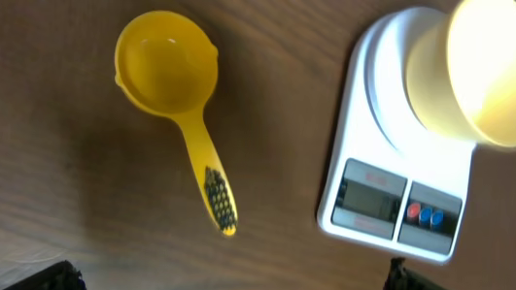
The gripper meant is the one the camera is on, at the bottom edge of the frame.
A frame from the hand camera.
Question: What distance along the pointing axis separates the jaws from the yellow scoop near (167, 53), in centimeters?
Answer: 16.5

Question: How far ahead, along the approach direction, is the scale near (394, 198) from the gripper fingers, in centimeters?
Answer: 16.3

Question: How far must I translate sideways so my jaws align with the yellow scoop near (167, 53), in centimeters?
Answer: left by 4.7

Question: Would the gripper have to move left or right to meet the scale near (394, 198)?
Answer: right

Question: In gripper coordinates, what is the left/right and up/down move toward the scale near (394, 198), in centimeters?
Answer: right by 13.6 and down by 6.4

